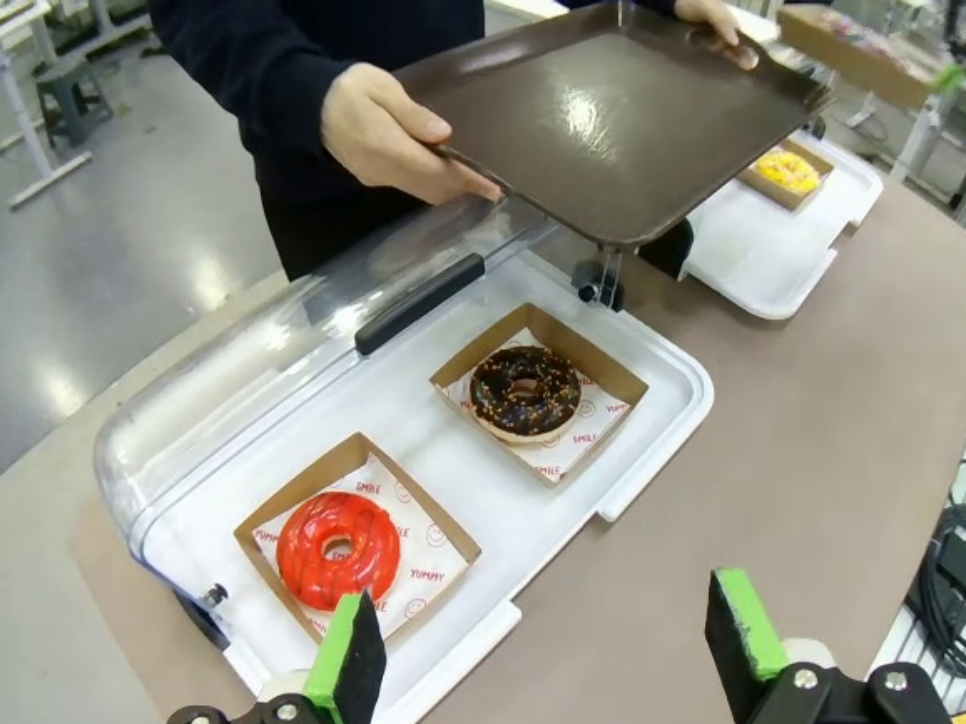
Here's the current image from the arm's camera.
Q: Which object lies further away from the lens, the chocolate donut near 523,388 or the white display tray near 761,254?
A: The white display tray.
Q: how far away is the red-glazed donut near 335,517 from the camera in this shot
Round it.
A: 42 centimetres.
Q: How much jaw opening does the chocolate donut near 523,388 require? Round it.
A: 9 centimetres.
